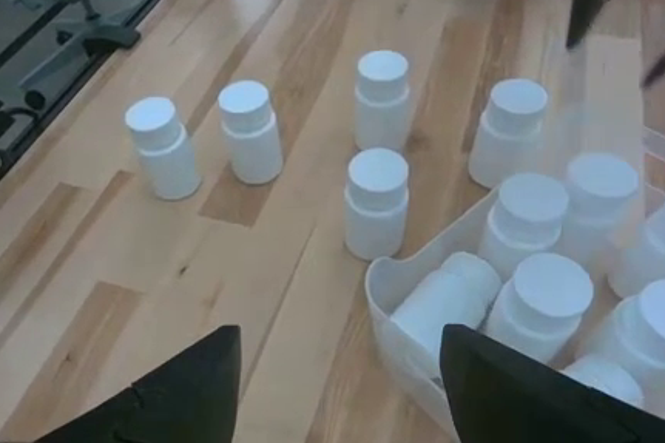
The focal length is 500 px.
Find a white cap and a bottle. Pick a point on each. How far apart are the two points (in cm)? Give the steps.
White cap: at (383, 67), depth ≈ 35.2 cm
Bottle: at (250, 128), depth ≈ 35.1 cm
Gap in the image plane ≈ 10.3 cm
Depth gap = 35.2 - 35.1 = 0.1 cm
Distance = √(gap in the image plane² + depth gap²) = √(10.3² + 0.1²) = 10.3 cm
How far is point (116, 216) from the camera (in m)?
0.389
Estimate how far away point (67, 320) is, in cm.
33.9
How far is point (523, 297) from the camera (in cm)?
23.6
